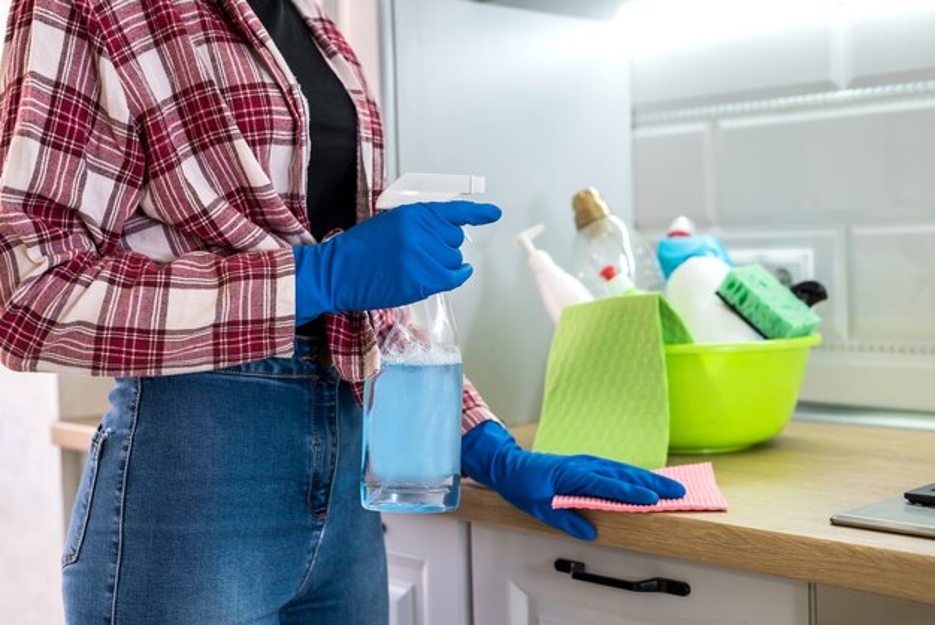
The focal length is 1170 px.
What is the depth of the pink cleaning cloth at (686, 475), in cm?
106.3
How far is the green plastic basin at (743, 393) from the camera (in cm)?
130.4
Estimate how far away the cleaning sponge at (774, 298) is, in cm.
134.1
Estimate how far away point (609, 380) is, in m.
1.283
